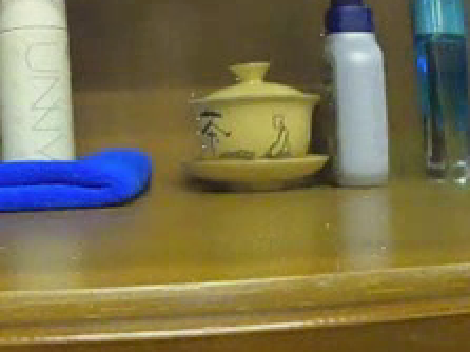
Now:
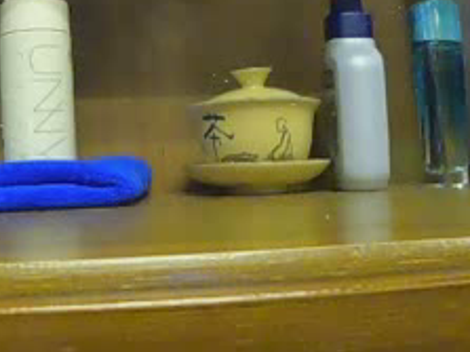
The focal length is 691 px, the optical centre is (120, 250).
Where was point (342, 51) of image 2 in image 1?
[342, 46]
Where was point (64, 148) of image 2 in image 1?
[61, 145]
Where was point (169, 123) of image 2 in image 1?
[168, 115]
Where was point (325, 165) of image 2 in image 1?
[324, 161]
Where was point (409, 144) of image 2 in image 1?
[410, 138]
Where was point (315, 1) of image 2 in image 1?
out of view
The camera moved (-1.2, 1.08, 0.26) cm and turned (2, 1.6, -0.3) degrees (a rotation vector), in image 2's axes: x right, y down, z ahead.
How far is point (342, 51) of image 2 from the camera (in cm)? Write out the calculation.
In image 1: (342, 46)
Lens distortion: too large to triangulate
Depth by eye ≈ 37.8 cm
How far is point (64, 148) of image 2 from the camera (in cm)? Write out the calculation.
In image 1: (61, 145)
Lens distortion: too large to triangulate
Depth by eye ≈ 39.8 cm
